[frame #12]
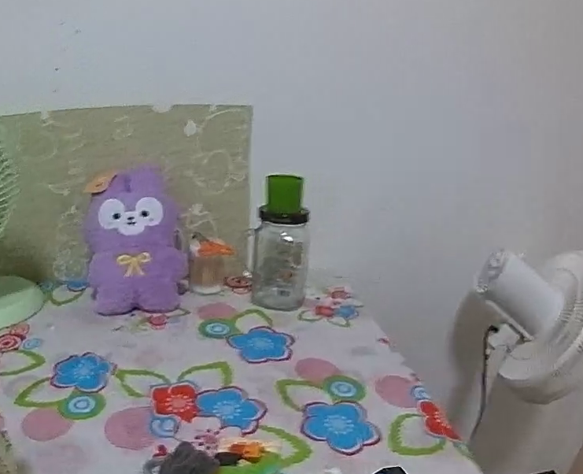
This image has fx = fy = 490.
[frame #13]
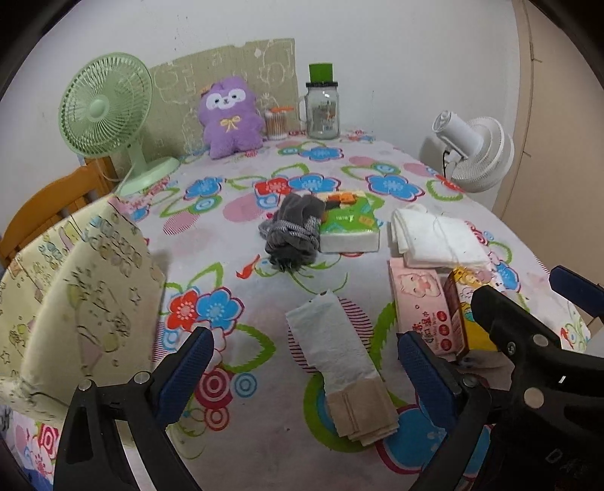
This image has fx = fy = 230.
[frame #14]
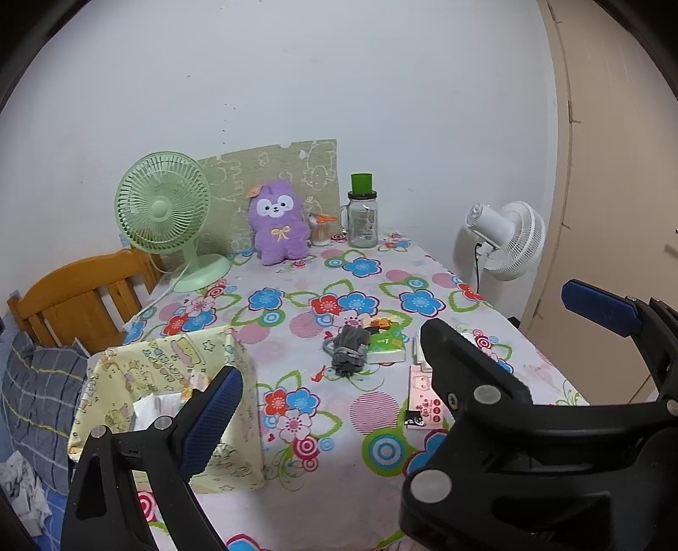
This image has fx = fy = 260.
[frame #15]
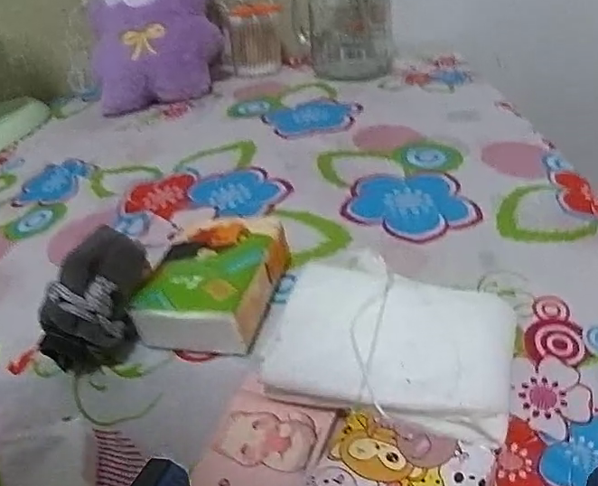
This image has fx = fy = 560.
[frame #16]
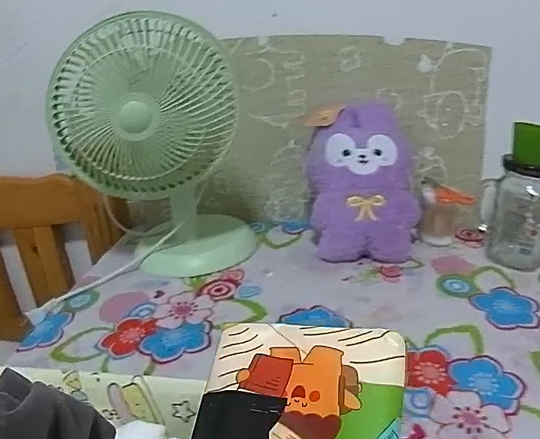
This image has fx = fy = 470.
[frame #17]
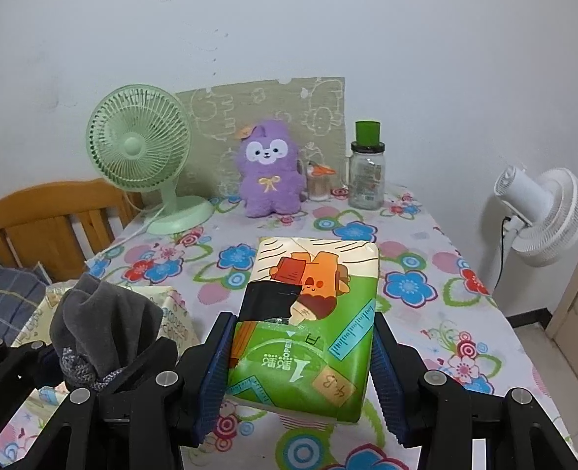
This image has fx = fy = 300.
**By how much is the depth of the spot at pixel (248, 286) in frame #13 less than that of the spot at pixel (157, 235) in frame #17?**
43.7 cm.

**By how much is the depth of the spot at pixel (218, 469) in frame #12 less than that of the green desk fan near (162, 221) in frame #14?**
6.2 cm.

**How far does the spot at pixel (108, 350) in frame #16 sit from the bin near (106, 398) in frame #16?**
~20.1 cm.

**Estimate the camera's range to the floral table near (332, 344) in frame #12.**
~61.0 cm.

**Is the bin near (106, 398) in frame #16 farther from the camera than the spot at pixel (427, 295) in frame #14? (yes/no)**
No.

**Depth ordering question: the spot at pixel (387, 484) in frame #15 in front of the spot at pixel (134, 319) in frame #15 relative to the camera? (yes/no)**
Yes.

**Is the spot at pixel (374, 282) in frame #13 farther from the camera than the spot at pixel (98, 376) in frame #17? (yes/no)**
Yes.

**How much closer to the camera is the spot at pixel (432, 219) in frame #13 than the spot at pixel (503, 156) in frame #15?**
18.3 cm.

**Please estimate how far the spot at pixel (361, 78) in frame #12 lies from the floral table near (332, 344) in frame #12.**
~43.3 cm.

